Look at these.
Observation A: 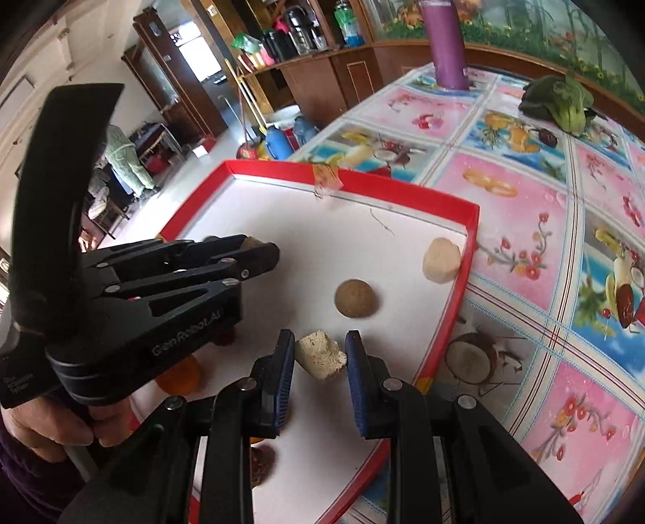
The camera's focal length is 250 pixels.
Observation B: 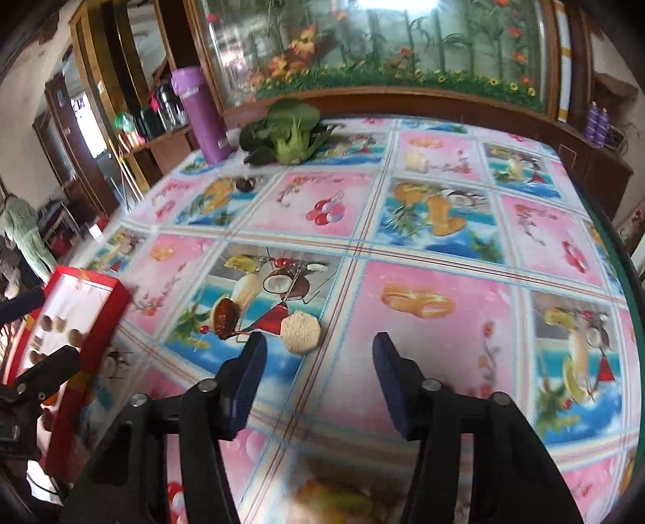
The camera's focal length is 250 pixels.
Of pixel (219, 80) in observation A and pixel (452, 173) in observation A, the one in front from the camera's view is pixel (452, 173) in observation A.
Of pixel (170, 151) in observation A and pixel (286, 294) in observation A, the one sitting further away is pixel (170, 151) in observation A.
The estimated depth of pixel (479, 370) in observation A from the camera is 11.0 cm.
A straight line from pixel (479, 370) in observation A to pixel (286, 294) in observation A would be 13.2 cm long.
